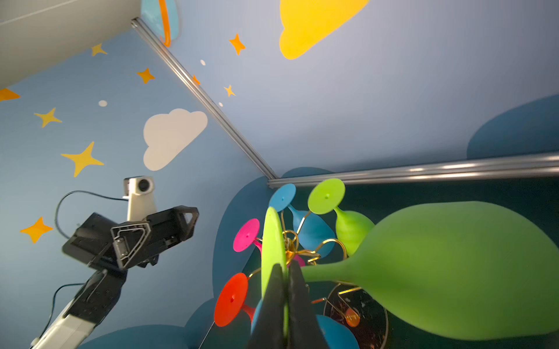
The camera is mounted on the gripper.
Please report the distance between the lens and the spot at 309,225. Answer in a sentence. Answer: The depth is 45.3 cm.
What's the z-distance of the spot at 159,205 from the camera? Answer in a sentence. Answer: It's roughly 74.8 cm from the lens.
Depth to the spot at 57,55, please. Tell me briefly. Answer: Approximately 59.7 cm.
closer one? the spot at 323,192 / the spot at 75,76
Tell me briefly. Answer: Closer: the spot at 323,192
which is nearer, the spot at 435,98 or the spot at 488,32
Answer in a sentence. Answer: That's the spot at 488,32.
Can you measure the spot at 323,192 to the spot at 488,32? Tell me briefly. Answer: ~38.3 cm
